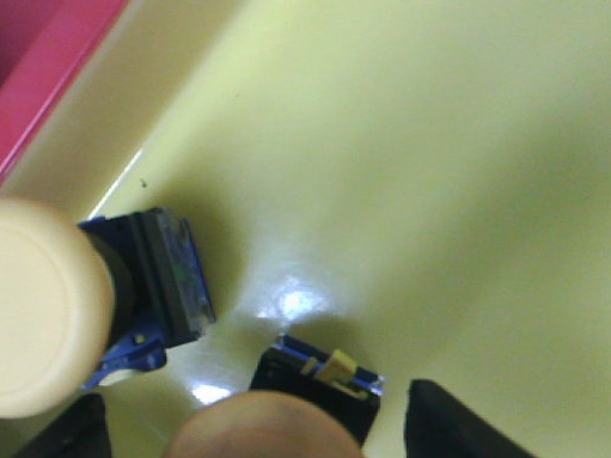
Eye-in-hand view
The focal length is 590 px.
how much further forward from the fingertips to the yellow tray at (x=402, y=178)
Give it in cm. Roughly 6.6 centimetres.
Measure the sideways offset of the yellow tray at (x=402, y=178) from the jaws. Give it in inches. 1.5 inches to the right.
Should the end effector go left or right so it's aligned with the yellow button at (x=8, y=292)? Left.
